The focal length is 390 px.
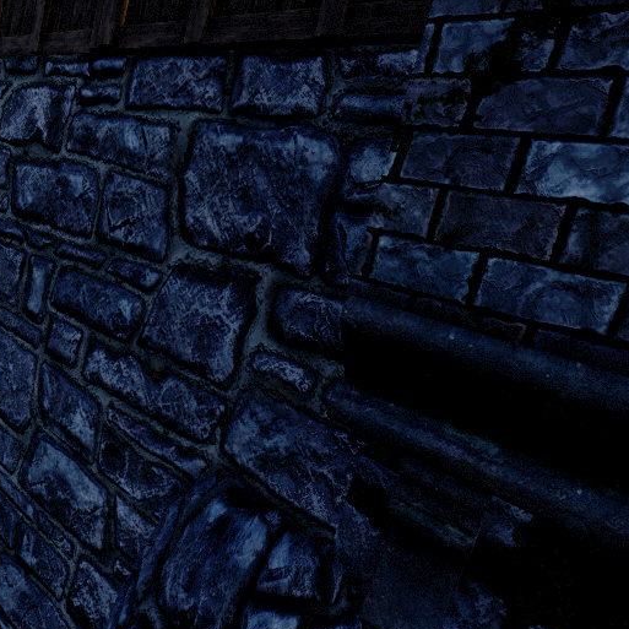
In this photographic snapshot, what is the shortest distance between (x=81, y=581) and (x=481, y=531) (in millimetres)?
3095

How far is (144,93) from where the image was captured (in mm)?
2933

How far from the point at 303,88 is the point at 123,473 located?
9.30 feet

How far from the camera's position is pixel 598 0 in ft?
3.95

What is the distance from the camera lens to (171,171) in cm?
275

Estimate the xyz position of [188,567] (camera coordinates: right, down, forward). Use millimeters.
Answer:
(-617, 1236, 1863)

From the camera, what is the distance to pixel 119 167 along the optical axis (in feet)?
9.93

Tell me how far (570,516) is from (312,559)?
1.30 meters

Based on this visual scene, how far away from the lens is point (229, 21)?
2.48m

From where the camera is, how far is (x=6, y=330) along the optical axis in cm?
372

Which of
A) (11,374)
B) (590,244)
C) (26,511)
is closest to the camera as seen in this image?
(590,244)

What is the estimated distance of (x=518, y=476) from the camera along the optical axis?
125 centimetres

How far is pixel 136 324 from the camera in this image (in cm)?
284

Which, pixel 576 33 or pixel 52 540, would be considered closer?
pixel 576 33

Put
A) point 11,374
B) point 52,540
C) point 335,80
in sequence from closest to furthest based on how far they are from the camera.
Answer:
point 335,80, point 52,540, point 11,374

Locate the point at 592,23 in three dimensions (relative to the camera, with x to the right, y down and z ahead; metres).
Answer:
(0.83, -0.86, 1.21)

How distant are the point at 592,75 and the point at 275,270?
5.20 ft

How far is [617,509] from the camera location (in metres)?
1.13

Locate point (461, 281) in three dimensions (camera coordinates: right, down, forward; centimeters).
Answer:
(50, -11, 134)

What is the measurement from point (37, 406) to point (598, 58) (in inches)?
167

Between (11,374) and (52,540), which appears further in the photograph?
(11,374)

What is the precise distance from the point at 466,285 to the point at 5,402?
4.25 meters

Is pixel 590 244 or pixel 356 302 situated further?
pixel 356 302
